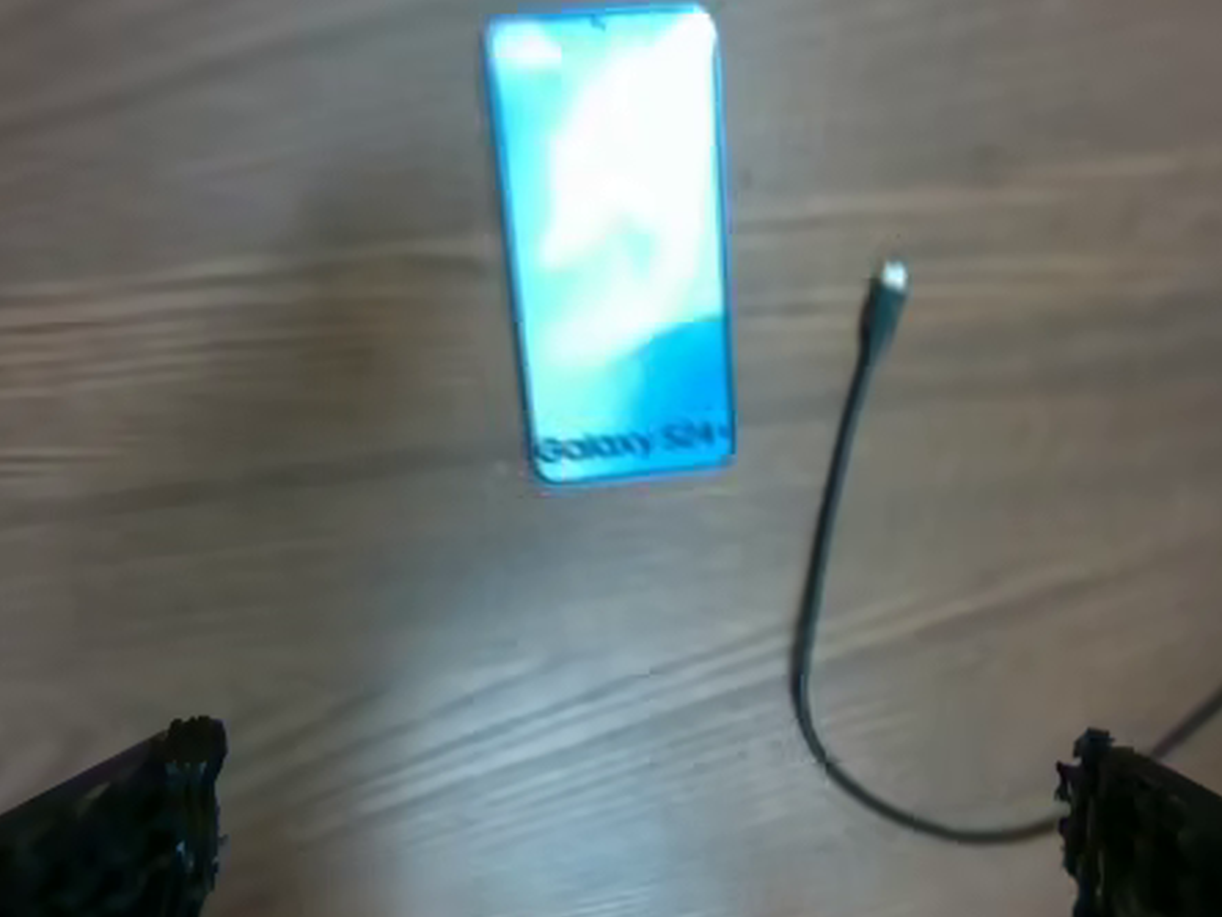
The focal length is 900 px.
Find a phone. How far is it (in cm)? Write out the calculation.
Position in the image: (604, 75)
Endpoints: (507, 252), (724, 234)
Size in the image = sqrt((724 - 507)^2 + (252 - 234)^2) = 218 px
Physical size: about 7.5 cm
Depth = focal length * physical size / size in the image = 900 * 7.5 / 218 = 31.0 cm
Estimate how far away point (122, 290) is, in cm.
29.1
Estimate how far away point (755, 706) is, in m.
0.374
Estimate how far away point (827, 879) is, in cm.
40.6
